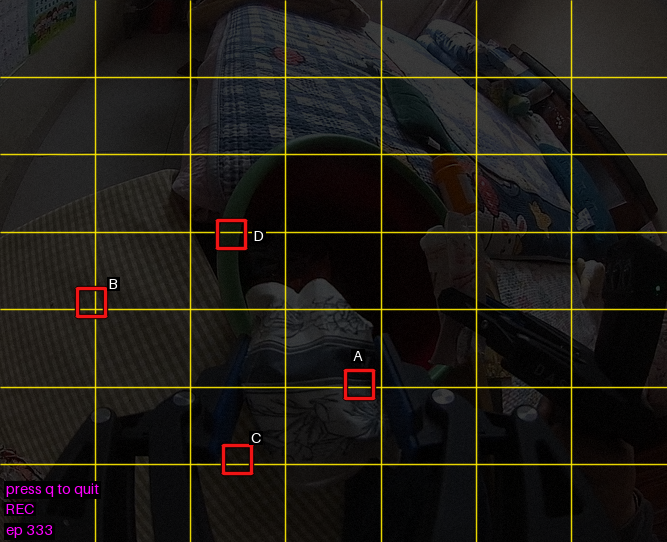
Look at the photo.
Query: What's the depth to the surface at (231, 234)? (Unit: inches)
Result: 7.7
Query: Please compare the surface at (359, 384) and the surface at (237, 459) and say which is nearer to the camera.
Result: surface at (359, 384)
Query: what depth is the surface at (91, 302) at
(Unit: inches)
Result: 8.6
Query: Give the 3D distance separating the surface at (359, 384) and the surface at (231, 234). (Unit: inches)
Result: 5.7
